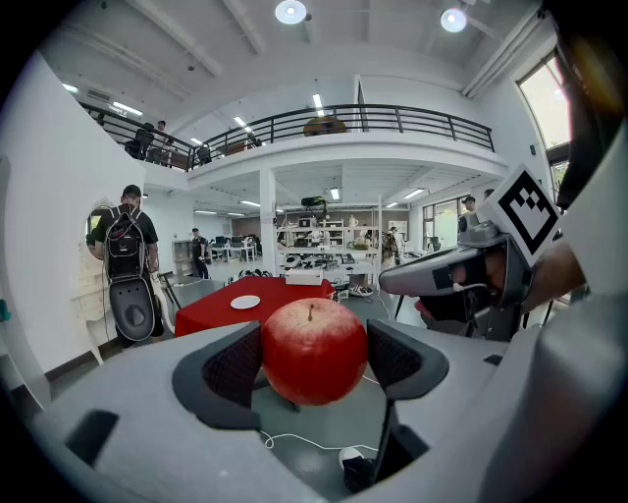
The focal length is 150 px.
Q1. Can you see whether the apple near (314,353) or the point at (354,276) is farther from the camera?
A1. The point at (354,276)

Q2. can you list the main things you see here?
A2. apple, gripper, white plate, red table, shelves, people, railing, lights

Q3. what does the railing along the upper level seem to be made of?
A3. it looks like it's made of dark painted metal.

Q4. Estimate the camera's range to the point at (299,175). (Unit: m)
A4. 3.71m

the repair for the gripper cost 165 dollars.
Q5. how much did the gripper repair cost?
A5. the repair cost 165 dollars.

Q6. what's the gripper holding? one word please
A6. apple

